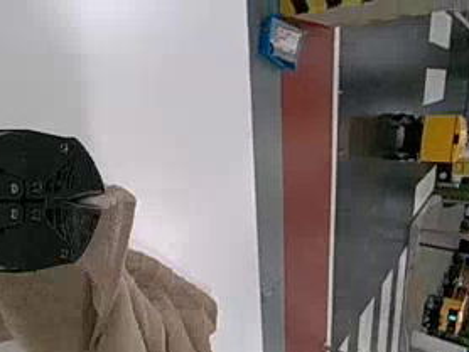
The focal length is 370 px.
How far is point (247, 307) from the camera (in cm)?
67.6
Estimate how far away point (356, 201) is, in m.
3.700
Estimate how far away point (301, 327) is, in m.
2.965
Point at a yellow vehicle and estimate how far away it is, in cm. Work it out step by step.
Position in the image: (444, 138)
Edges: (443, 115), (443, 162)
Apparent size = 162 - 115 = 47 px
True size ~ 52.5 cm
Depth = focal length * true size / apparent size = 370 * 52.5 / 47 = 413.3 cm
